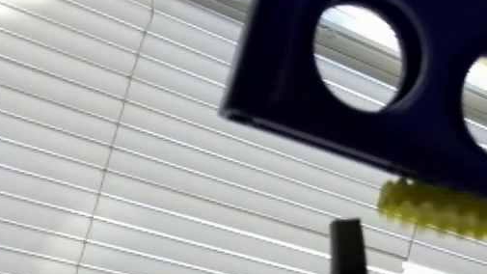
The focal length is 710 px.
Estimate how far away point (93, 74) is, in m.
0.62
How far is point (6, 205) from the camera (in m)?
0.59
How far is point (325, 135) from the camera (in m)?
0.14
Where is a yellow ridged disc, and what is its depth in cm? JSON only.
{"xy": [443, 209], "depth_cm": 15.8}
